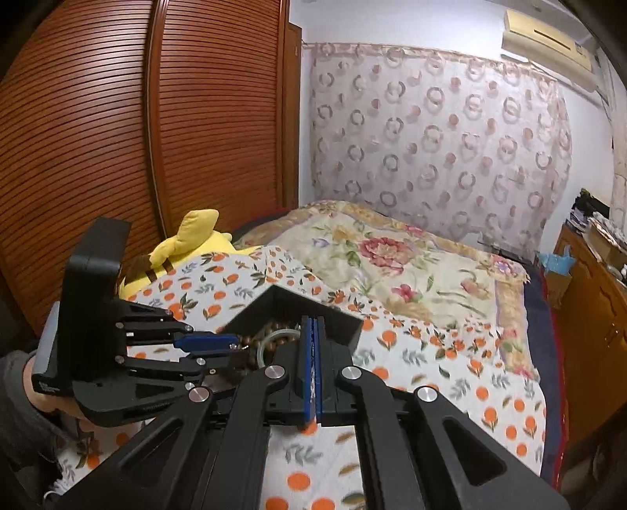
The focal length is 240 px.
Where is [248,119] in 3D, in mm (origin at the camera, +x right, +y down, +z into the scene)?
(-299, -682, 957)

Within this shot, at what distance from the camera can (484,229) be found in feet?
5.236

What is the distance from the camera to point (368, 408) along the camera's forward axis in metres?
0.061

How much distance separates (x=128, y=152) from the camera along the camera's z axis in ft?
1.932

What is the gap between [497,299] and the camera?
0.773 m

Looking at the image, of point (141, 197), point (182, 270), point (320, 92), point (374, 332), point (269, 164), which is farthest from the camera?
point (320, 92)

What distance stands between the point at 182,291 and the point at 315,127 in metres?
2.105

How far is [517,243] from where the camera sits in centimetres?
143.7

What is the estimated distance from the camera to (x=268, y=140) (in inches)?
44.27

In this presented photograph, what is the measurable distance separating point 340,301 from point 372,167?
156.6 cm

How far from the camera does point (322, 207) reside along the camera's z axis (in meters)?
1.364

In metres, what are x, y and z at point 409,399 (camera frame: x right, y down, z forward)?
(0.034, 0.047, 0.070)

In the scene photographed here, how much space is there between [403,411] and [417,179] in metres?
2.022

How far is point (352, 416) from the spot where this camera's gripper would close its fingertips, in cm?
6.5

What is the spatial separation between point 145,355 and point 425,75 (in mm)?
2189

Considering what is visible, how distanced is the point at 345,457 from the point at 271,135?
1.307 meters

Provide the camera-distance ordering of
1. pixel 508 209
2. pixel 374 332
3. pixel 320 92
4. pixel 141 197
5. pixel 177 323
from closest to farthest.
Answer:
pixel 177 323, pixel 374 332, pixel 141 197, pixel 508 209, pixel 320 92

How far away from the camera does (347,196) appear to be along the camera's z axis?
216.6cm

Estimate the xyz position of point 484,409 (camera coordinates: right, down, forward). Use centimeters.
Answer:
(21.2, 17.8, 20.0)

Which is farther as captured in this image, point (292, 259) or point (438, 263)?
point (438, 263)

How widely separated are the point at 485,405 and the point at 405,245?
99.2cm

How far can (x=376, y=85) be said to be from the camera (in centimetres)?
152.8

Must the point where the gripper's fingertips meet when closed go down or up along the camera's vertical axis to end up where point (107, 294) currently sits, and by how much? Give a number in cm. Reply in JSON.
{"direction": "up", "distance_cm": 2.3}

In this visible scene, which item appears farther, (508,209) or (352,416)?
(508,209)

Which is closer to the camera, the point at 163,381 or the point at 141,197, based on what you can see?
the point at 163,381

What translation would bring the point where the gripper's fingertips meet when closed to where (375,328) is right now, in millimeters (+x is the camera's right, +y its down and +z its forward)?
(88, 54, 196)

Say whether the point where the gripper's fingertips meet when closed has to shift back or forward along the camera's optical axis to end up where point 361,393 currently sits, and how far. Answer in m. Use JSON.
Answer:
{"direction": "back", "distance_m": 0.060}
